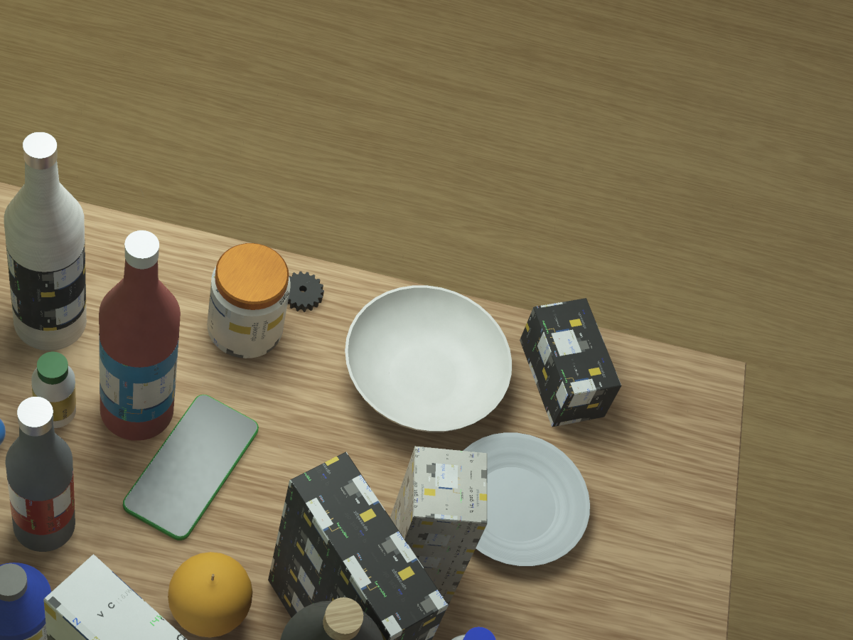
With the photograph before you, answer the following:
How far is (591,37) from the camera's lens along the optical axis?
3003 millimetres

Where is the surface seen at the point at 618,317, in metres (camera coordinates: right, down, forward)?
(0.326, -0.004, 2.665)

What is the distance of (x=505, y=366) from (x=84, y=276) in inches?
17.88

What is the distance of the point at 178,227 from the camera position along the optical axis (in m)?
1.770

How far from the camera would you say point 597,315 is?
2660 mm

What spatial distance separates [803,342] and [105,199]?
3.968 ft

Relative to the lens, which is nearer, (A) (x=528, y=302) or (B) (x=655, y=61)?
(A) (x=528, y=302)

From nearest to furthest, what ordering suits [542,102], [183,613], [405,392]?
[183,613] → [405,392] → [542,102]

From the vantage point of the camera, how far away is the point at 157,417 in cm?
159.5

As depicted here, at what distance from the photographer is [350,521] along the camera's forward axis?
4.478 ft

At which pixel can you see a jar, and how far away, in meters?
(248, 300), 1.603 meters

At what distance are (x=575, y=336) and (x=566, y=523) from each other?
0.203m

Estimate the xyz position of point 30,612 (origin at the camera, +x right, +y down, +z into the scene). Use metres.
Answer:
(-0.350, 0.259, 1.390)

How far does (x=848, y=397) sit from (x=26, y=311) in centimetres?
154.6

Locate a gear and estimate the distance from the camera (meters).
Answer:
(309, 289), 1.743 meters

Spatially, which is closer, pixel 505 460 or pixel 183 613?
pixel 183 613

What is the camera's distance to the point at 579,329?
5.583ft

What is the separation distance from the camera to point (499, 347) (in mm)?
1716

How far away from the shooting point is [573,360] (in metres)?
1.679
